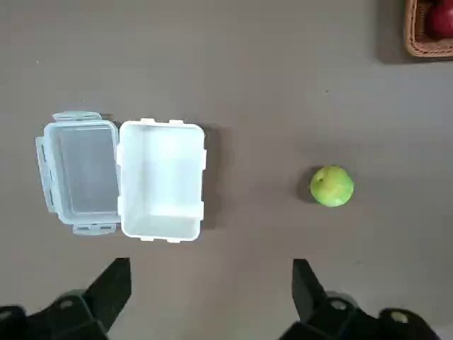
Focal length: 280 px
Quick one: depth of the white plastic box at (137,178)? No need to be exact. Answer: 57 centimetres
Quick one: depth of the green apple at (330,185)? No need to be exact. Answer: 55 centimetres
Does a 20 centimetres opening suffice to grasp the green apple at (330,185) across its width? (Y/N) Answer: Y
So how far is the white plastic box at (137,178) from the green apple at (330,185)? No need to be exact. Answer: 39 centimetres
